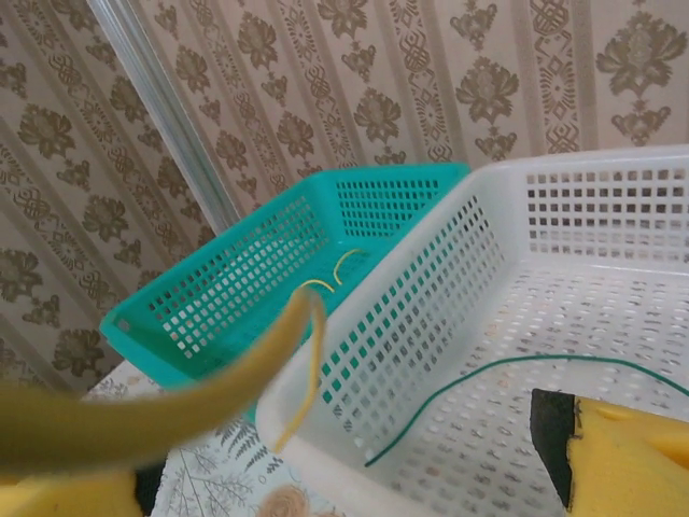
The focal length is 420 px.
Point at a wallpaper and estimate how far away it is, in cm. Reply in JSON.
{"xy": [99, 209], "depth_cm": 61.6}
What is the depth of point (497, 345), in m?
0.35
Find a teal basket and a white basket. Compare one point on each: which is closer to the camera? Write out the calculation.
Teal basket: pixel (180, 329), depth ≈ 47.5 cm
White basket: pixel (551, 253), depth ≈ 40.9 cm
Comparison: 40.9 < 47.5
Closer: white basket
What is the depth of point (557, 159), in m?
0.38
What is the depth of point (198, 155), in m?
0.73
